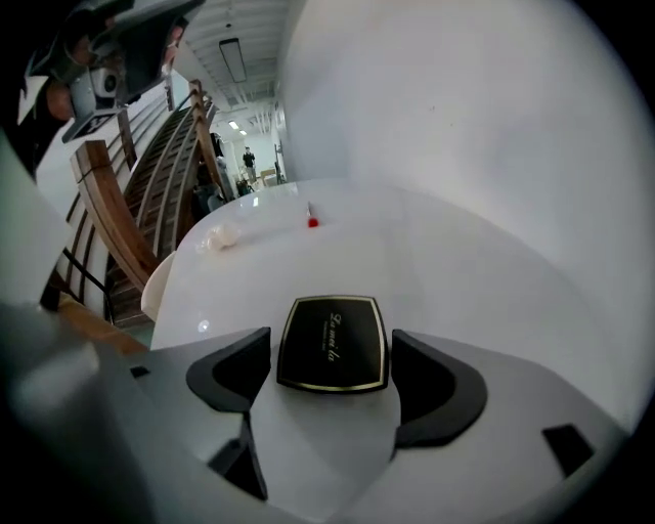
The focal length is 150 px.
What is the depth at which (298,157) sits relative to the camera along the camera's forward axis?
1743mm

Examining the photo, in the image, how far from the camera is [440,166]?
28.4 centimetres

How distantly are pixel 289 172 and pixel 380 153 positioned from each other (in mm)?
2920

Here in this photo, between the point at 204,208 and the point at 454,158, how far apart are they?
7.444ft

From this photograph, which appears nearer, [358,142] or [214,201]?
[358,142]

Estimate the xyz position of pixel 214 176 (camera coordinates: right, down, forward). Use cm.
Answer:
(-180.5, -129.5, 194.7)

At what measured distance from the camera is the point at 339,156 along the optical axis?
29.75 inches

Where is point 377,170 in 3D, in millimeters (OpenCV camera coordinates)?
(177, -325, 512)

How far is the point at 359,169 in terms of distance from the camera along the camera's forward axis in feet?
2.024

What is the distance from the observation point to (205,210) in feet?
5.159

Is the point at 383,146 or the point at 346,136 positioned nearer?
the point at 383,146

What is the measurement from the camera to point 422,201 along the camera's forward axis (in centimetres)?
31.2

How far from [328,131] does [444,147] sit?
77.7cm

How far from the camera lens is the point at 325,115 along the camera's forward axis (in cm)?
71.9

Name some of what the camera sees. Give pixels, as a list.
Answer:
- flat black compact (333, 343)
- wooden stair rail (102, 205)

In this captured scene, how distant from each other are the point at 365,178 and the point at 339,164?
286 mm

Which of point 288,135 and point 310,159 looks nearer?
point 310,159

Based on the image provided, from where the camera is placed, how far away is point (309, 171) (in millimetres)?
1441
